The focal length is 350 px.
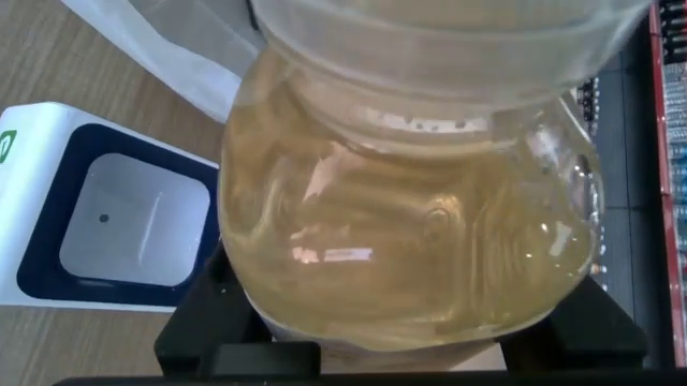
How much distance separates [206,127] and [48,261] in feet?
0.449

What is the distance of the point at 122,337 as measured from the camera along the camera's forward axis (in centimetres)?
21.7

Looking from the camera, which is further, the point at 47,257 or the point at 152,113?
the point at 152,113

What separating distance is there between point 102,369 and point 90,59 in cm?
18.5

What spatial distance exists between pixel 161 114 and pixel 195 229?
96mm

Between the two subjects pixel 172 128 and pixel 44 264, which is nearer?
pixel 44 264

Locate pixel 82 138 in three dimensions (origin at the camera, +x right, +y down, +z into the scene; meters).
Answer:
(-0.123, -0.023, 0.166)

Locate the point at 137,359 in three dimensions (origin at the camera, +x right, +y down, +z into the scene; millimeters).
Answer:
(-131, 113, 224)

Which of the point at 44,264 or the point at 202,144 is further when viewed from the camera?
the point at 202,144

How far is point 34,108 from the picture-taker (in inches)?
6.41

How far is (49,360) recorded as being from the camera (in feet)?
0.614

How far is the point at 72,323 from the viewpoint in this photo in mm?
195

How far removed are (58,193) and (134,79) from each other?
0.093 m

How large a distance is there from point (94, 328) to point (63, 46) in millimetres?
163

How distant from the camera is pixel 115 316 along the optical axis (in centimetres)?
21.3

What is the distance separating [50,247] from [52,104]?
2.60 inches

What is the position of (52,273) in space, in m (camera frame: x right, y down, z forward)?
(-0.129, 0.039, 0.155)

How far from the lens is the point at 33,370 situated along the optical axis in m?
0.182

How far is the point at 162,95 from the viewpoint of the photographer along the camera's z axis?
0.235 metres

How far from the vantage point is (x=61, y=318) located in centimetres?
19.1

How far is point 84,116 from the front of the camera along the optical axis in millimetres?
166
